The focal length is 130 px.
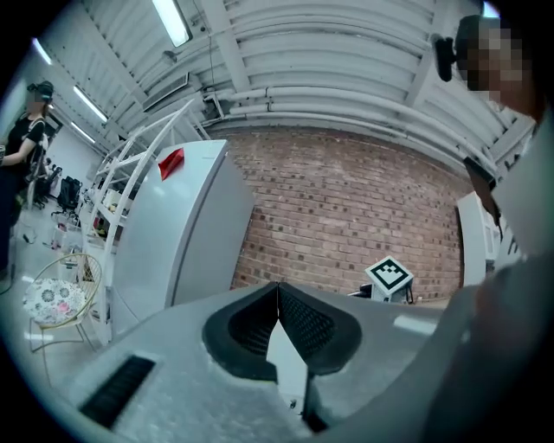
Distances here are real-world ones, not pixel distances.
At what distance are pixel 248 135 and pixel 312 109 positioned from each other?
0.78m

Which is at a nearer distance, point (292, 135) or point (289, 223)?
point (289, 223)

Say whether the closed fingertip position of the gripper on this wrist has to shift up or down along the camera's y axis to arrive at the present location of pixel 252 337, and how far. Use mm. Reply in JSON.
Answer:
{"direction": "down", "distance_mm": 28}

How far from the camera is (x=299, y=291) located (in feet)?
0.28

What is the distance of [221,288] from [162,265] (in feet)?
1.41

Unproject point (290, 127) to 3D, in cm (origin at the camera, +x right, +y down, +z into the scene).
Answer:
(14.8, -104.6, 131.3)

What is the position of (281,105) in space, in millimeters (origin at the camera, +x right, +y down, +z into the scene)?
(42, -1153, 1072)

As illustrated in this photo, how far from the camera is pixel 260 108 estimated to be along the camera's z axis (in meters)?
1.13

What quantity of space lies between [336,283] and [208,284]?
2.546 feet

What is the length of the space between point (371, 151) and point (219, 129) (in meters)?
1.92

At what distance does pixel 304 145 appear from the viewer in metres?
1.19

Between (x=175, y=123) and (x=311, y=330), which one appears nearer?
(x=311, y=330)

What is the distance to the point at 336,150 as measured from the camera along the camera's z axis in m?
1.12

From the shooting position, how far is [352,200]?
3.084ft

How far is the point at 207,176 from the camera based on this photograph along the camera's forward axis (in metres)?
0.44

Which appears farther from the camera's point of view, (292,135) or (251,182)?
(292,135)

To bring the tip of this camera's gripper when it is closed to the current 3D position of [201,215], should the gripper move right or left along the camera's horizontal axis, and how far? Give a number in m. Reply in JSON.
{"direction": "left", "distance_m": 0.303}

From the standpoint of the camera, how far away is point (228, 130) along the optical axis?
58.21 inches

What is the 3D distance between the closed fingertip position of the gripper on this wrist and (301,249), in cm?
81.1

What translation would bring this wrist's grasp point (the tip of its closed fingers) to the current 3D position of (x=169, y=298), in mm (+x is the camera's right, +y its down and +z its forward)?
(-377, 219, 215)

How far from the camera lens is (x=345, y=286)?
759 mm

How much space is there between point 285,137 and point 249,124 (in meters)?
0.58

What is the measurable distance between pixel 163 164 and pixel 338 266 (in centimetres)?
116.9

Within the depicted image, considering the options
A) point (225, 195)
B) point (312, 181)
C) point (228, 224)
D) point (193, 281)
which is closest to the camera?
point (193, 281)

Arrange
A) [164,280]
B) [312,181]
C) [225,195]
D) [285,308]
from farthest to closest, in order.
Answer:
[312,181], [225,195], [164,280], [285,308]

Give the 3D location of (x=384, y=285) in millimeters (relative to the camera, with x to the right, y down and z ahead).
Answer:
(170, 107, 158)

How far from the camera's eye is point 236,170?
0.64 meters
